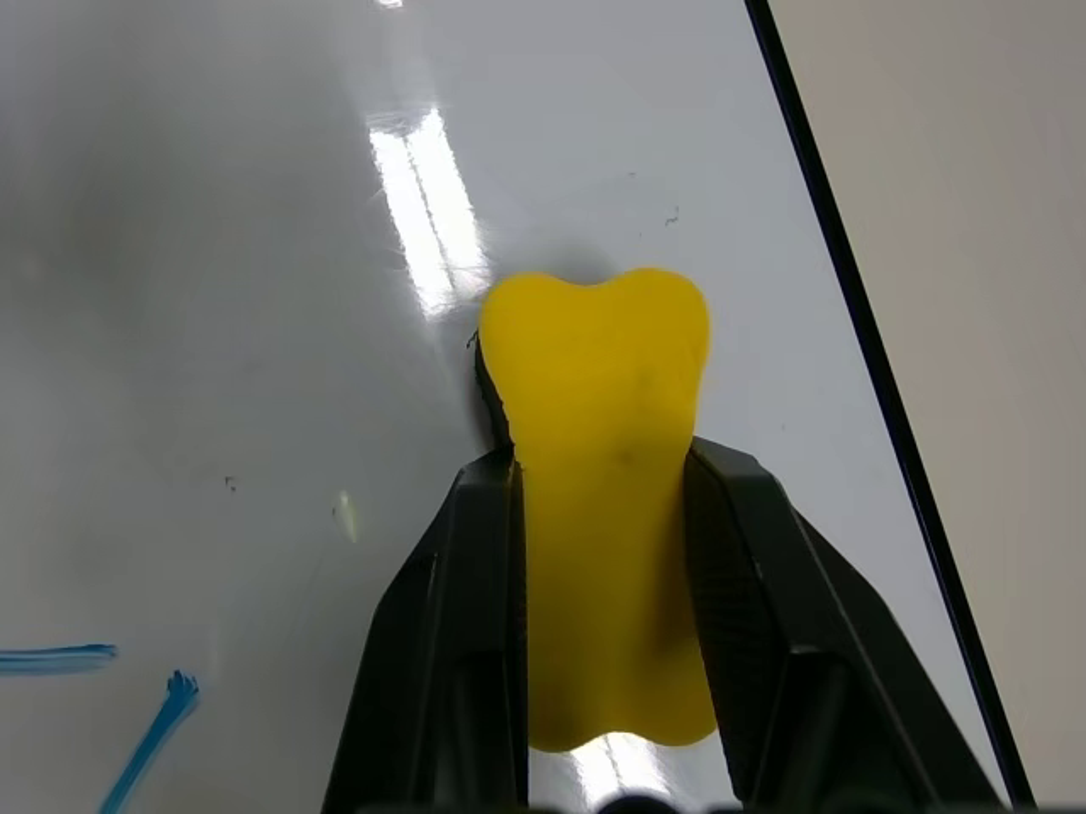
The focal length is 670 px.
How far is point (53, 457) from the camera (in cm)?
10.4
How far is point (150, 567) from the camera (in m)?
0.107
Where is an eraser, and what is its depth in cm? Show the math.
Location: (598, 490)
Edge pixels: (592, 286), (611, 731)
Span in pixels = √((611 - 592)² + (731 - 286)²) = 445 px
True span ≈ 6.0 cm
Depth = focal length · true span / span in pixels = 670 · 6.0 / 445 = 9.0 cm
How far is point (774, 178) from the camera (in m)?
0.127
